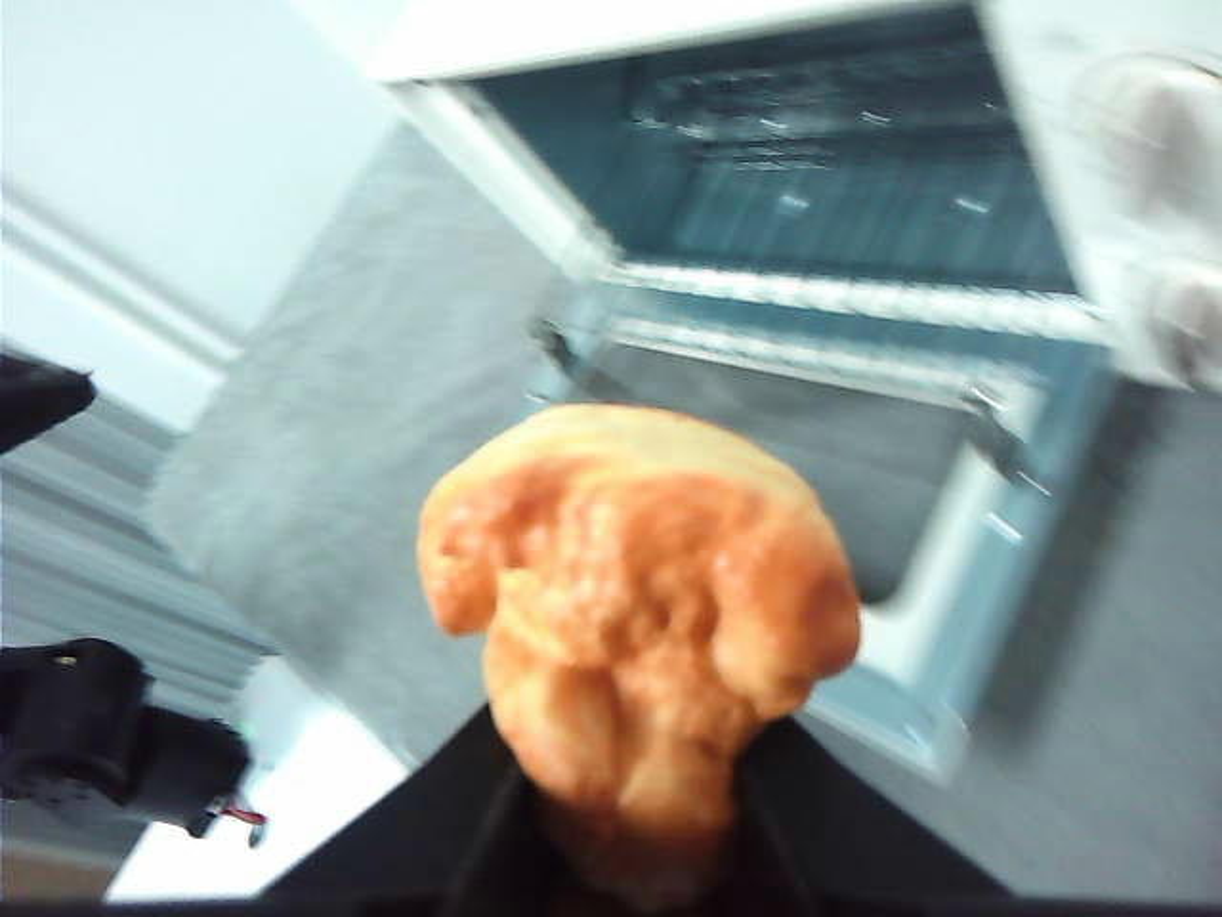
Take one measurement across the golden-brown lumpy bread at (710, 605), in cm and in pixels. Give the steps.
Physical span ≈ 3.8 cm
Edge pixels: (495, 719), (837, 539)
Apparent span = √((837 − 495)² + (719 − 539)²) = 386 px
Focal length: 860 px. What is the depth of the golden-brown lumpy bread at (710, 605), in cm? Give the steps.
Distance from the camera = focal length × physical span ÷ apparent span = 860 × 3.8 ÷ 386 = 8.5 cm
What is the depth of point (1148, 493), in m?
0.318
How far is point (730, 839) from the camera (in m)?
0.082
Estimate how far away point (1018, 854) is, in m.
0.287
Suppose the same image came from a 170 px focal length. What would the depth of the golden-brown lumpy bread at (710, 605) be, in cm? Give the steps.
Distance from the camera = focal length × physical span ÷ apparent span = 170 × 3.8 ÷ 386 = 1.7 cm
